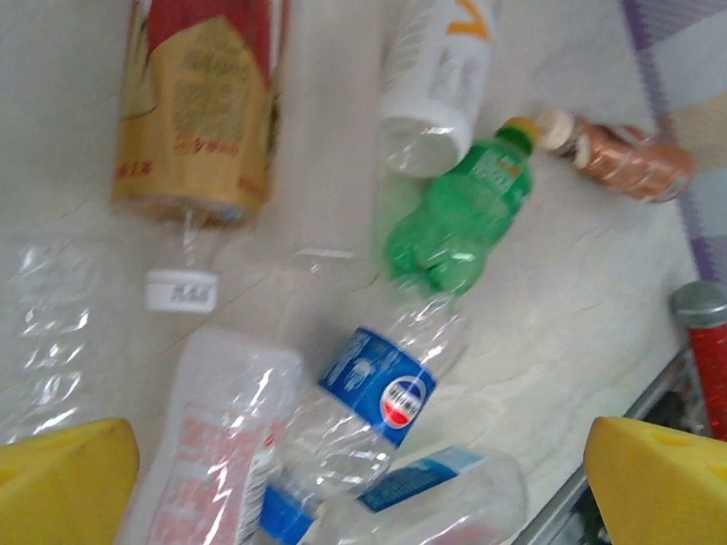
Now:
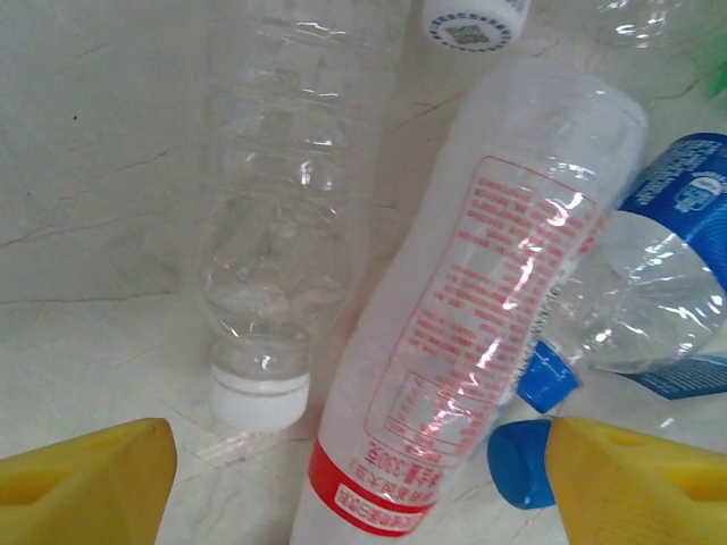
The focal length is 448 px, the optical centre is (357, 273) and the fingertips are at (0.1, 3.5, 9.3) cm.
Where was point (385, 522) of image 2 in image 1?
out of view
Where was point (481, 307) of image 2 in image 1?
[198, 504]
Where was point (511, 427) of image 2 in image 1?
out of view
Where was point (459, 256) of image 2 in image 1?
[180, 472]
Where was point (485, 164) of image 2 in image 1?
[187, 409]
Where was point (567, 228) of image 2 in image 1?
[247, 439]
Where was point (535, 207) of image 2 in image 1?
[221, 432]
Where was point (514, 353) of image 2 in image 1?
[232, 525]
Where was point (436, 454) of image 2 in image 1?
out of view
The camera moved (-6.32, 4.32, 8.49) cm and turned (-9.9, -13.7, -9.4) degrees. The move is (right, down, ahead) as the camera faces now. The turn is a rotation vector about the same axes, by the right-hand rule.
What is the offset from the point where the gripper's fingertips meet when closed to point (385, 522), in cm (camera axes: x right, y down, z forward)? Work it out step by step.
Same point in image 1: out of view, so can't triangulate
Depth ≈ 13.2 cm
Right of the camera = (x - centre x) · depth / focal length = (385 - 357) · 13.2 / 448 = 0.8 cm
Down from the camera = (y - centre y) · depth / focal length = (522 - 273) · 13.2 / 448 = 7.3 cm
Offset = (right, down, depth) - fingertips = (0.8, 7.3, 13.2) - (0.1, 3.5, 9.3) = (0.7, 3.8, 3.9) cm
Between the fingers? no
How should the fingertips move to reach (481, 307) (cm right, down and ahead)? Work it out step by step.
Same point in image 1: (198, 504)
Lens distortion: small
Corrected for the turn = (198, 504) rotated by (9.9, 13.7, 9.4) degrees = (292, 386)
Shift in x = 292 - 481 = -189 px
Pixels from centre = 292 - 357 = -65 px
Depth = (focal length · move right - pixels from centre · move ahead) / shift = (448 · (-6.32) - (-65) · 8.49) / (-189) = (-2831.36 - (-551.85)) / (-189) = -2279.51 / (-189) = 12.1 cm
Right of the camera = (x - centre x) · depth / focal length = (481 - 357) · 12.1 / 448 = 3.3 cm
Down from the camera = (y - centre y) · depth / focal length = (307 - 273) · 12.1 / 448 = 0.9 cm
Offset = (right, down, depth) - fingertips = (3.3, 0.9, 12.1) - (0.1, 3.5, 9.3) = (3.2, -2.6, 2.8) cm
Between the fingers? no
